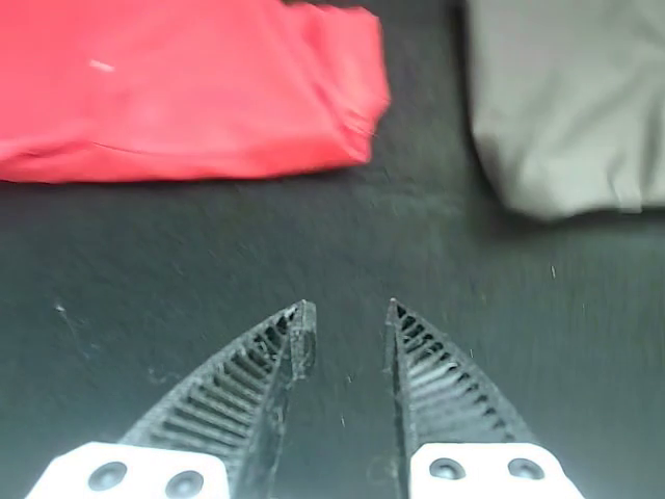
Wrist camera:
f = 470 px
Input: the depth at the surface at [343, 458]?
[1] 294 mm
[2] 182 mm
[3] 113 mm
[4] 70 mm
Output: 1
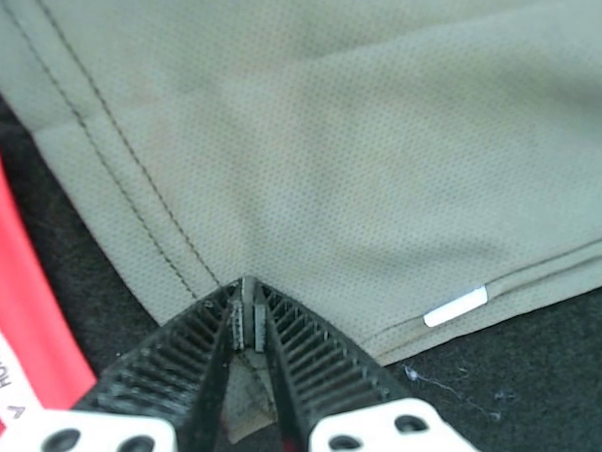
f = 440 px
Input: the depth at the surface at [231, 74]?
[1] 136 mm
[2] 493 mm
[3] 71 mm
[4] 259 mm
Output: 1
